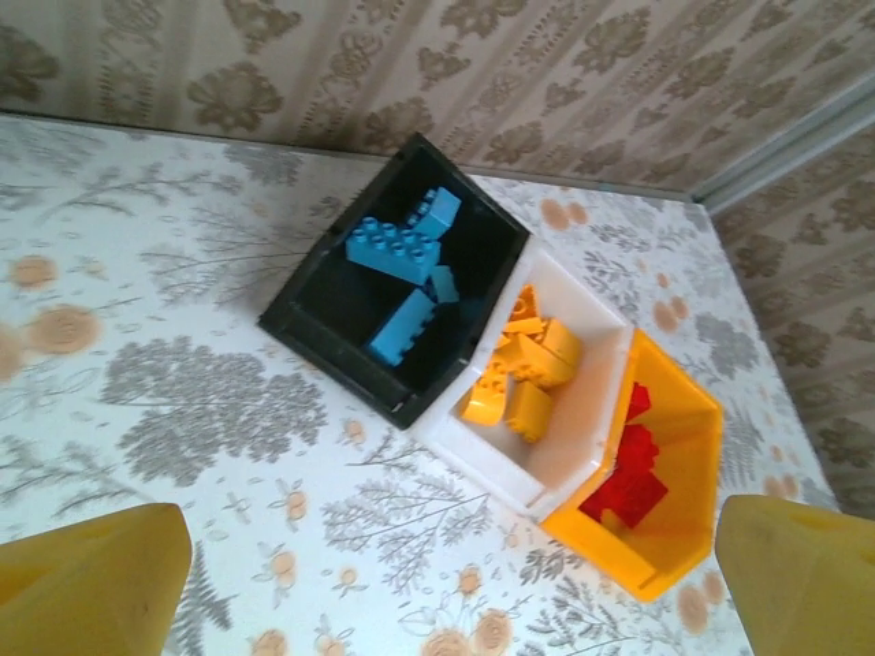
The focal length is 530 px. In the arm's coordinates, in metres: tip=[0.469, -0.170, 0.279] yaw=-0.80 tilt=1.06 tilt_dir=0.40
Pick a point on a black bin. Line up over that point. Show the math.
Black bin: pixel (335, 360)
Spot straight below the gripper: (200, 587)
Gap right in the picture ~ 0.051 m
Gap up in the picture ~ 0.130 m
Picture right, in the arm's axes = (cos(yaw), sin(yaw)) = (cos(-0.80), sin(-0.80)) = (0.697, -0.717)
Picture up, in the arm's axes = (-sin(yaw), cos(yaw)) = (0.717, 0.697)
Move = gap right * picture right + gap up * picture up = 0.051 * (0.697, -0.717) + 0.130 * (0.717, 0.697) = (0.129, 0.054) m
Goal = tip + move = (0.469, -0.170) + (0.129, 0.054) = (0.598, -0.116) m
Distance to move = sqrt(0.129**2 + 0.054**2) = 0.140 m
Lined up before the move (within 0.02 m)? 0.140 >= 0.02, so no
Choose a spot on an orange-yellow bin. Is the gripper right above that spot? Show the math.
Orange-yellow bin: pixel (607, 444)
Spot straight below the gripper: (200, 587)
Gap right in the picture ~ 0.243 m
Gap up in the picture ~ 0.091 m
Picture right, in the arm's axes = (cos(yaw), sin(yaw)) = (cos(-0.80), sin(-0.80)) = (0.697, -0.717)
Picture up, in the arm's axes = (-sin(yaw), cos(yaw)) = (0.717, 0.697)
Move = gap right * picture right + gap up * picture up = 0.243 * (0.697, -0.717) + 0.091 * (0.717, 0.697) = (0.235, -0.111) m
Goal = tip + move = (0.469, -0.170) + (0.235, -0.111) = (0.704, -0.281) m
Distance to move = sqrt(0.235**2 + (-0.111)**2) = 0.260 m
Lined up (within 0.02 m)? 0.260 >= 0.02, so no
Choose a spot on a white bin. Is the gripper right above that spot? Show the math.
White bin: pixel (477, 458)
Spot straight below the gripper: (200, 587)
Gap right in the picture ~ 0.159 m
Gap up in the picture ~ 0.080 m
Picture right, in the arm's axes = (cos(yaw), sin(yaw)) = (cos(-0.80), sin(-0.80)) = (0.697, -0.717)
Picture up, in the arm's axes = (-sin(yaw), cos(yaw)) = (0.717, 0.697)
Move = gap right * picture right + gap up * picture up = 0.159 * (0.697, -0.717) + 0.080 * (0.717, 0.697) = (0.168, -0.058) m
Goal = tip + move = (0.469, -0.170) + (0.168, -0.058) = (0.637, -0.228) m
Distance to move = sqrt(0.168**2 + (-0.058)**2) = 0.178 m
Lined up (within 0.02 m)? 0.178 >= 0.02, so no
